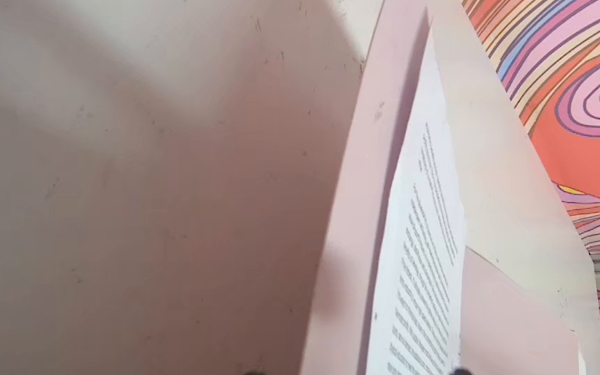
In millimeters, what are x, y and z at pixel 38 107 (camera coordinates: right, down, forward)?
(-71, -22, 137)

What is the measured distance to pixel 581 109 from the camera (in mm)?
595

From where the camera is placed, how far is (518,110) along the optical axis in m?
0.620

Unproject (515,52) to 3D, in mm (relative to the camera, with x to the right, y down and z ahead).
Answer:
(266, -155, 539)

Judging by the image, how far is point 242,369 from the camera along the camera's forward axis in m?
0.182

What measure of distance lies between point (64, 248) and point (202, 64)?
7.9 centimetres

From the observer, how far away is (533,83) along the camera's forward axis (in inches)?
22.64

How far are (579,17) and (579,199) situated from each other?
14.97 inches

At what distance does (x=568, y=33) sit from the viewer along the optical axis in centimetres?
50.1

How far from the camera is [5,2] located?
0.437 ft

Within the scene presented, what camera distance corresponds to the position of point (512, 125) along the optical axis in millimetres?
548

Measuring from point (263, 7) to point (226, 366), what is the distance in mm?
143

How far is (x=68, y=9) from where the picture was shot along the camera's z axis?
146 mm

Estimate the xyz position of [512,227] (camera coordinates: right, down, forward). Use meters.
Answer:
(0.228, 0.038, 0.482)

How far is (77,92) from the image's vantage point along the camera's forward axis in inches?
5.75

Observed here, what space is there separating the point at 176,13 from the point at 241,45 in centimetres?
3.3
